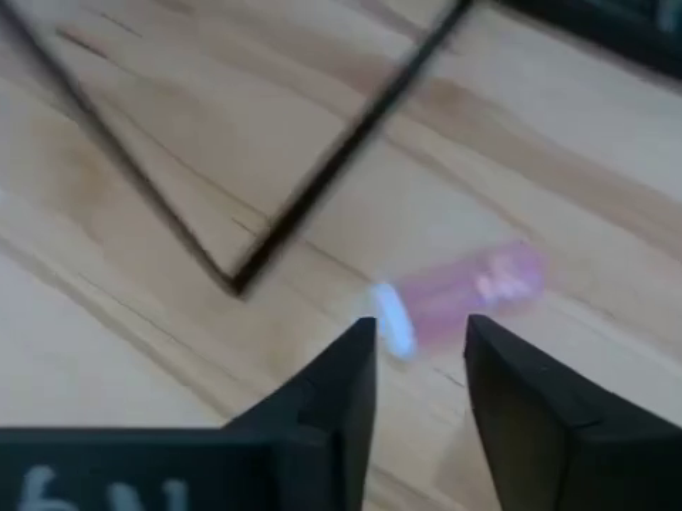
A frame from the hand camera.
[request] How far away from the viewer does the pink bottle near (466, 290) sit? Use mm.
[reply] Somewhere near 181 millimetres.
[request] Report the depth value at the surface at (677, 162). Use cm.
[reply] Its depth is about 19.8 centimetres.
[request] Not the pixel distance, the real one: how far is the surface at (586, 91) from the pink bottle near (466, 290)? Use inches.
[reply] That's roughly 4.9 inches.
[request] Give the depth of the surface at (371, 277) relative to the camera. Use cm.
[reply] That's 18.6 centimetres.
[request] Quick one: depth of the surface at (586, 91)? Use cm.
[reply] About 21.7 centimetres from the camera.
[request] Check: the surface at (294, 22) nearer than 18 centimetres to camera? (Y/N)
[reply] N
